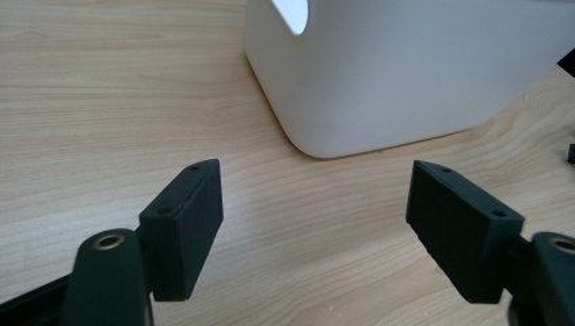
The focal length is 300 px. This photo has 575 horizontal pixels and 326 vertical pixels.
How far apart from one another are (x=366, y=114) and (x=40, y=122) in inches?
8.82

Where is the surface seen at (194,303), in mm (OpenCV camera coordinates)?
(-52, 78, 163)

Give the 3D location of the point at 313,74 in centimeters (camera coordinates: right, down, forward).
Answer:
(1.6, -5.5, 18.1)

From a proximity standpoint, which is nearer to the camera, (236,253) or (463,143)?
(236,253)

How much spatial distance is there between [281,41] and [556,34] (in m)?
0.186

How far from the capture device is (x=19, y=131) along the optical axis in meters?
0.195

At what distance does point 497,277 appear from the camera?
2.73 inches

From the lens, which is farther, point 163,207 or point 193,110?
point 193,110

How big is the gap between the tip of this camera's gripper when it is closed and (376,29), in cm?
8.4

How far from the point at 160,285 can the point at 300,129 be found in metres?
0.163

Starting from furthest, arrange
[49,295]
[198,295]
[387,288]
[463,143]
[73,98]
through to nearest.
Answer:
[463,143]
[73,98]
[387,288]
[198,295]
[49,295]

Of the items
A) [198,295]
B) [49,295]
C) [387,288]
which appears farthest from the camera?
[387,288]

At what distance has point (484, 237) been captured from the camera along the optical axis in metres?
0.068

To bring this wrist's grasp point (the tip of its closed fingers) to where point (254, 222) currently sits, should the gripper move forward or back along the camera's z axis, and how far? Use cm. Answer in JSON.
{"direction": "forward", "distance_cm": 8.6}

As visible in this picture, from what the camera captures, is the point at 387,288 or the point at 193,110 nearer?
the point at 387,288

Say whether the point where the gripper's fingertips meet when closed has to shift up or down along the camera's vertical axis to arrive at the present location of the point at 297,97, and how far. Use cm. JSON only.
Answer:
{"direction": "up", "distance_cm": 5.3}

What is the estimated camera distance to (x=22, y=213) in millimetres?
166

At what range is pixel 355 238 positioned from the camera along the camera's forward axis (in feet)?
0.698

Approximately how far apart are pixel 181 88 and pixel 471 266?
24.4 centimetres

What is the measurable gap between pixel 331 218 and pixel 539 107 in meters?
0.377

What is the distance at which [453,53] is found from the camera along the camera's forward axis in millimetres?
172

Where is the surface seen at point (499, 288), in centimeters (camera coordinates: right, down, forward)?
(5.1, 3.0, 7.0)

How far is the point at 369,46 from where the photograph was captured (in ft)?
0.491

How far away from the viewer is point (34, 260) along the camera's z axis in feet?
0.510

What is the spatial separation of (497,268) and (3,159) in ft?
0.831

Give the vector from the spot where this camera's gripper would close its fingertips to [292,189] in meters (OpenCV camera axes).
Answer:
(-0.006, 0.012, 0.109)

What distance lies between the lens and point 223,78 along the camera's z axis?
273mm
